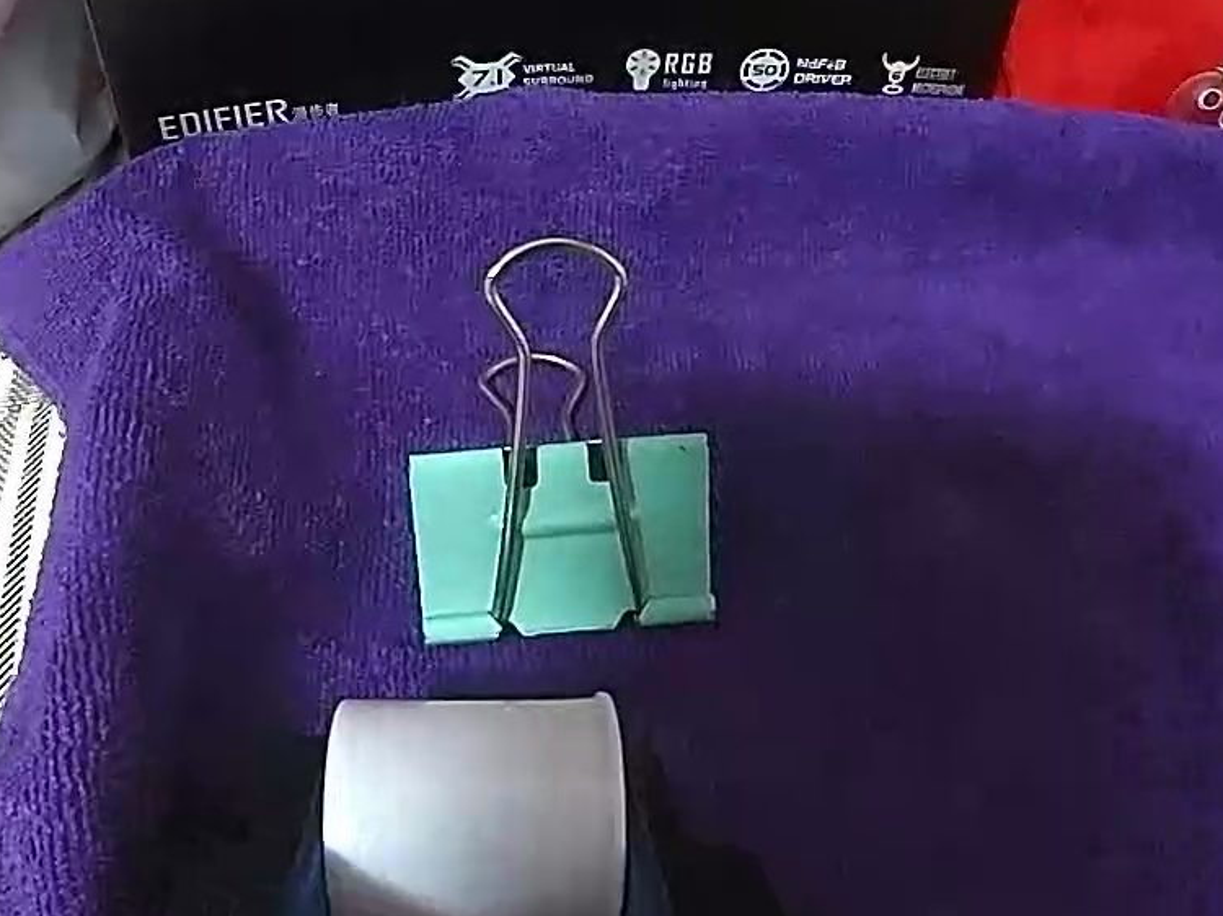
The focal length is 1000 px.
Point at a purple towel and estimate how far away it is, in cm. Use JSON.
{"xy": [1108, 657], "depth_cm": 13.4}
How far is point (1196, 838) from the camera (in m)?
0.12
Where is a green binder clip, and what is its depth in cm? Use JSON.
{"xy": [573, 532], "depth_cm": 13.4}
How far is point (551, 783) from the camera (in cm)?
10.1
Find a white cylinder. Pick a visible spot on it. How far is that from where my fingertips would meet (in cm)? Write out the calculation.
Where the fingertips would meet: pixel (469, 772), depth: about 13.1 cm
White cylinder: pixel (465, 819), depth: about 9.9 cm
Forward = object depth - fingertip depth = 9.9 - 13.1 = -3.2 cm
Right of the fingertips: about 0.0 cm
Down from the fingertips: about -0.4 cm
Distance = sqrt(forward^2 + right^2 + down^2) = sqrt((-3.2)^2 + 0.0^2 + (-0.4)^2) = 3.2 cm
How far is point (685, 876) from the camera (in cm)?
9.2
